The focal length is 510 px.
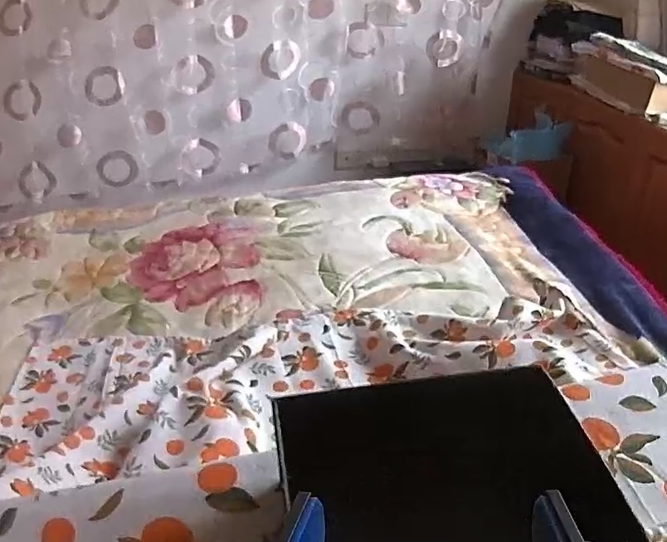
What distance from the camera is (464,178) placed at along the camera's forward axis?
1.341 m

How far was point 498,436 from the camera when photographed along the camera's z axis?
0.217 metres

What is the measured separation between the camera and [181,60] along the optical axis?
1.671m

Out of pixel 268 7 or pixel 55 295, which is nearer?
pixel 55 295

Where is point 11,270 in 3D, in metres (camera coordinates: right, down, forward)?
(-0.690, -0.040, 0.934)

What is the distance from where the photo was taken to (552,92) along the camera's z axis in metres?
1.777

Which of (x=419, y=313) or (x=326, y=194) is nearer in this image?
(x=419, y=313)

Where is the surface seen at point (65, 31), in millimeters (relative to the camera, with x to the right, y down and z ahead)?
(-969, -878, 1483)

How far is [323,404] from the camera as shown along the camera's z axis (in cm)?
21.1

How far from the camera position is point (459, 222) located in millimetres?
1108

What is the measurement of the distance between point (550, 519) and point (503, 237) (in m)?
1.036

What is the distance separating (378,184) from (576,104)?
0.937m

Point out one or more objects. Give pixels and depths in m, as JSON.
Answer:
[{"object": "floral quilt", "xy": [231, 259], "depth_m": 0.975}, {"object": "black open box", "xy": [421, 441], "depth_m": 0.219}]

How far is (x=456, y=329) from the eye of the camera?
2.446 ft

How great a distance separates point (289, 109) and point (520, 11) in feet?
3.322

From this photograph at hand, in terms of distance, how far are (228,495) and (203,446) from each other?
301mm

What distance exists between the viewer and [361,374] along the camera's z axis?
69.0cm

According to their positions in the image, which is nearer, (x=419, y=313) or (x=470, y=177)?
(x=419, y=313)
